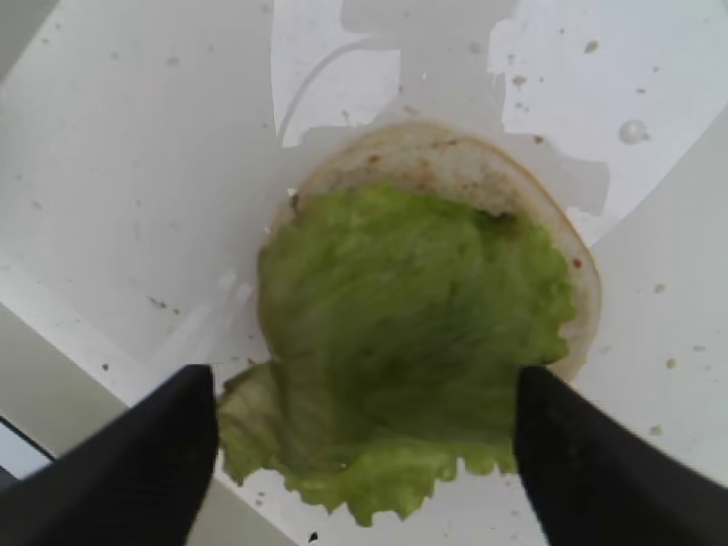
**How far back from the lens is the surface at (77, 314)?
[A] 0.092 meters [B] 0.177 meters [C] 0.341 meters**
B

**Compute the depth of the lettuce at (399, 364) in camera coordinates.
[A] 0.124 meters [B] 0.176 meters [C] 0.087 meters [D] 0.061 meters**
A

**Work out how far the surface at (159, 390) is from the camera's viewpoint.
[A] 0.168 meters [B] 0.103 meters**
B

**How far off is the surface at (468, 292) from whoever took this picture?
[A] 0.338 meters [B] 0.120 meters [C] 0.201 meters**
B

**Estimate the camera's range to the surface at (587, 159).
[A] 0.285 meters [B] 0.068 meters [C] 0.139 meters [D] 0.585 meters**
C

**What is the direct line distance between the surface at (587, 159) and the lettuce at (399, 364)?
[A] 0.015 meters [B] 0.032 meters [C] 0.007 meters [D] 0.069 meters**
D

